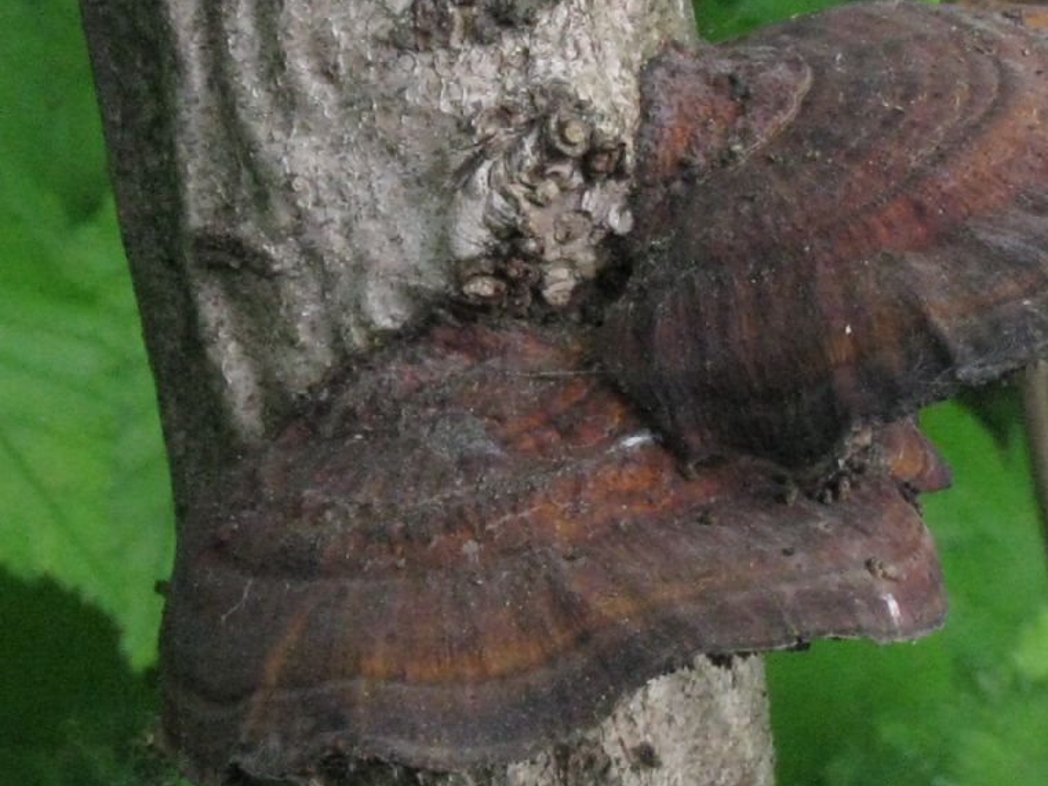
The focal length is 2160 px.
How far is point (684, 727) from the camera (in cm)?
32.1
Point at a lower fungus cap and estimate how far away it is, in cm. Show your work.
Position in the image: (501, 561)
Edge pixels: (167, 612), (913, 510)
Apparent span = sqrt((913 - 167)^2 + (612 - 510)^2) = 753 px
Real span: about 10.0 cm
Distance = focal length * real span / apparent span = 2160 * 10.0 / 753 = 28.7 cm
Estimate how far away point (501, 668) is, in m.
0.282
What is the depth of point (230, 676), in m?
0.284
